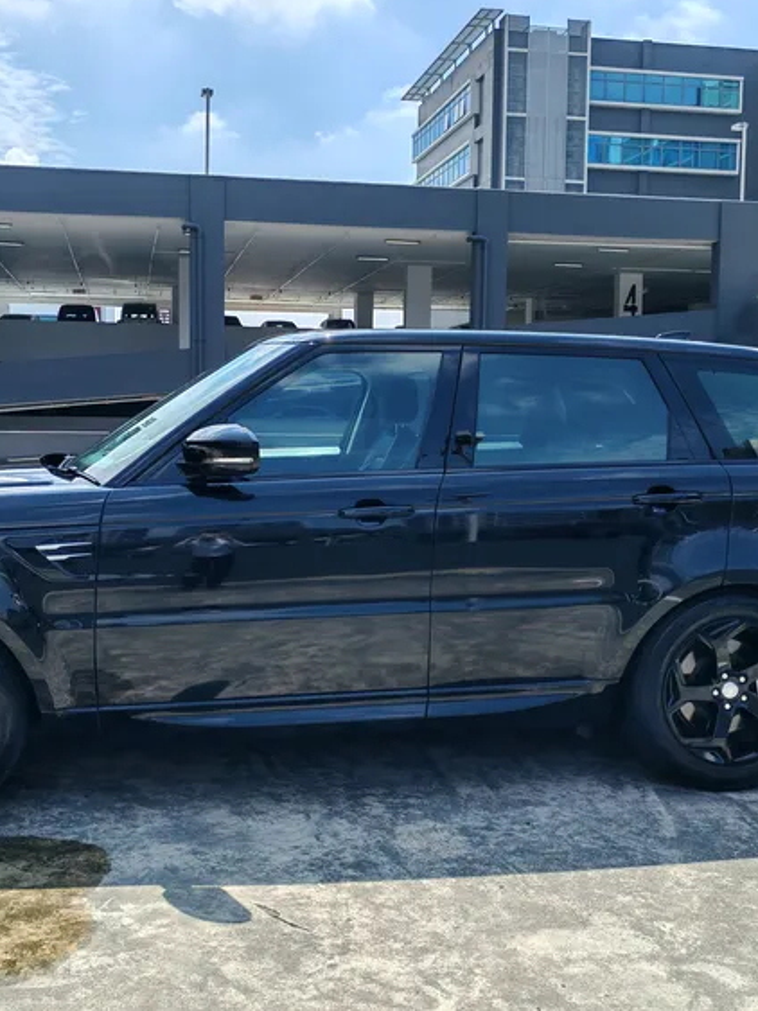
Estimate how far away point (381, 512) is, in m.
3.70
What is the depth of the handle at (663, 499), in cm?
388.4
